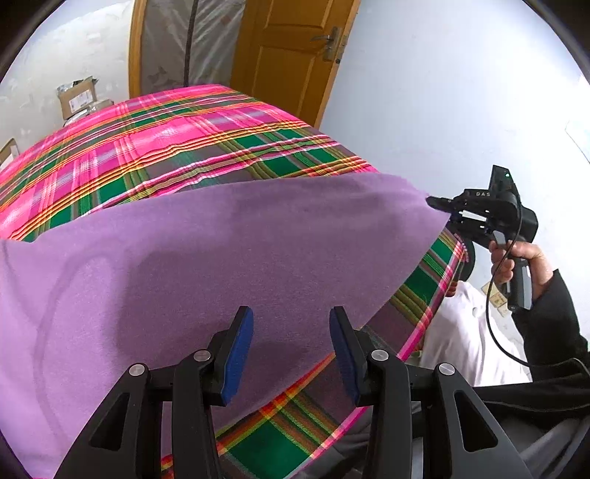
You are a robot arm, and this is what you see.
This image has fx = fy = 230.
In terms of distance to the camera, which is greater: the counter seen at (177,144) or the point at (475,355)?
The point at (475,355)
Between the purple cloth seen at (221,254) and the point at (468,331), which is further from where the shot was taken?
The point at (468,331)
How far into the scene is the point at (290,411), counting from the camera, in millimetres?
114 mm
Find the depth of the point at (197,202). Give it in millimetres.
171 mm
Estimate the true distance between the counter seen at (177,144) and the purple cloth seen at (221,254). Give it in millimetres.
220 mm
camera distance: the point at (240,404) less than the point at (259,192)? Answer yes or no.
Yes
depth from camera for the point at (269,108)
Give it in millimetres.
406 mm
